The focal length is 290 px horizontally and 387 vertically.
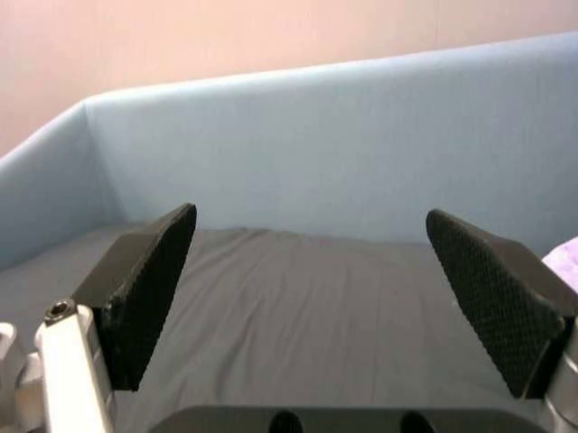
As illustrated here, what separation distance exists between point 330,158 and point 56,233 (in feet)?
2.83

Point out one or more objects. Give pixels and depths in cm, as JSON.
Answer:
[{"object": "sofa", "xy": [315, 134], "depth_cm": 67.4}]

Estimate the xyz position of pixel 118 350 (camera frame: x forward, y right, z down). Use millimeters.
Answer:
(77, -44, 26)

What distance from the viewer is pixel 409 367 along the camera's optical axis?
0.39 meters

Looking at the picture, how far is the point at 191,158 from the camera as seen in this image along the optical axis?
827 mm

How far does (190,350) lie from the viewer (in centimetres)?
44.9

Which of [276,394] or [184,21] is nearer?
[276,394]

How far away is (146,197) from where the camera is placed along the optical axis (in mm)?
922

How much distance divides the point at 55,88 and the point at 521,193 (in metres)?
1.50

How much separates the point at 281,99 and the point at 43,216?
772mm

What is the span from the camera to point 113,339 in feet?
0.25

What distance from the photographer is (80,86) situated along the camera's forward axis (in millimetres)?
1083

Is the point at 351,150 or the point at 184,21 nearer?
the point at 351,150

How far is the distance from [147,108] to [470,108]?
0.83 metres

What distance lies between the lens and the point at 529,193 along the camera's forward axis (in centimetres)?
54.3

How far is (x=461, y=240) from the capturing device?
0.10 m

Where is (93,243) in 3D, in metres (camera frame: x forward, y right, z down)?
(0.817, -0.544, 0.052)

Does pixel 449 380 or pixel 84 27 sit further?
pixel 84 27
